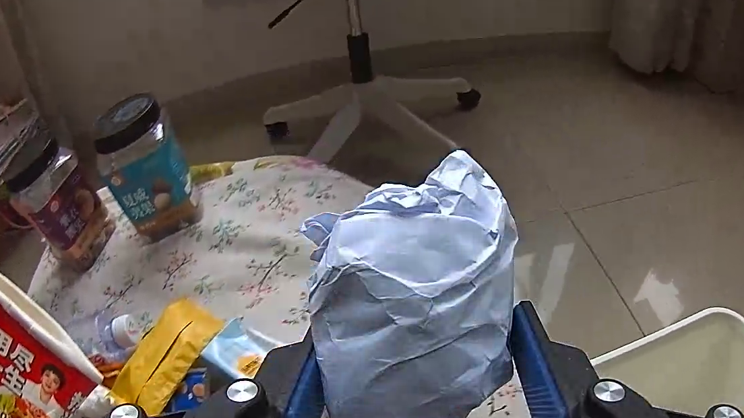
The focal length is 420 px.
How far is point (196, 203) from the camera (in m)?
0.454
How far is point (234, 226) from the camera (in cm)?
43.5
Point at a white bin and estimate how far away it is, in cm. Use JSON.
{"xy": [711, 358], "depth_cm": 34.2}
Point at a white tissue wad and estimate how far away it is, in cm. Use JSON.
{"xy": [412, 285], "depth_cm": 9.5}
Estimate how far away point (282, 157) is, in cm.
54.6
